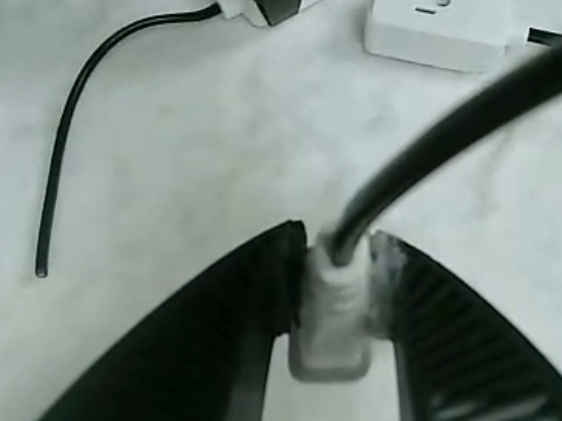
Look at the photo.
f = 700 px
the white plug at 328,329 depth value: 0.124 metres.
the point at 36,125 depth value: 0.257 metres.
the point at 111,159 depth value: 0.246 metres.
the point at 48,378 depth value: 0.211 metres.
